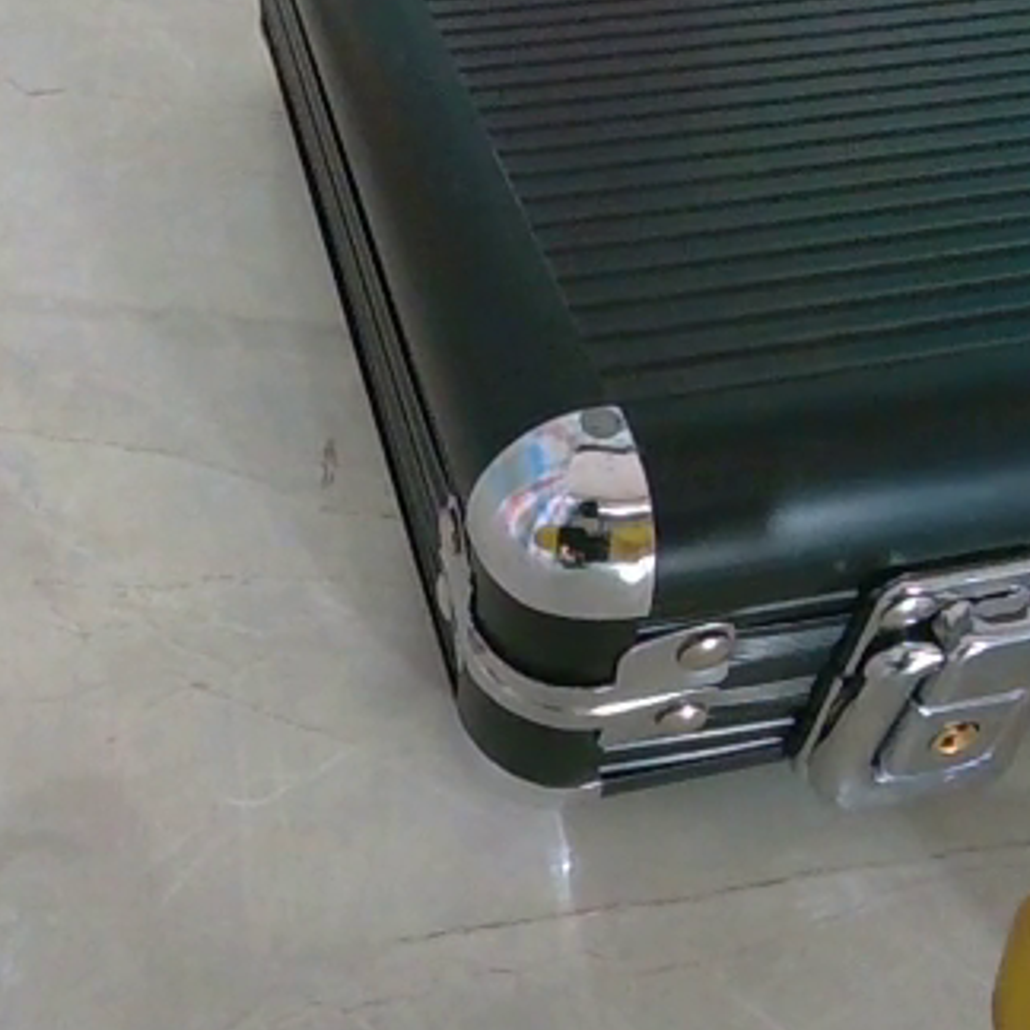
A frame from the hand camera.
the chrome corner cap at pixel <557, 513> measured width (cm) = 1.9
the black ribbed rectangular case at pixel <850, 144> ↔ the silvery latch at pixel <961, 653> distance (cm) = 6.4
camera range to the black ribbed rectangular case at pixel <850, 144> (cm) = 15.3
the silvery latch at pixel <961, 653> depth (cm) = 13.2
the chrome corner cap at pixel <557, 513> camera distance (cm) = 12.2
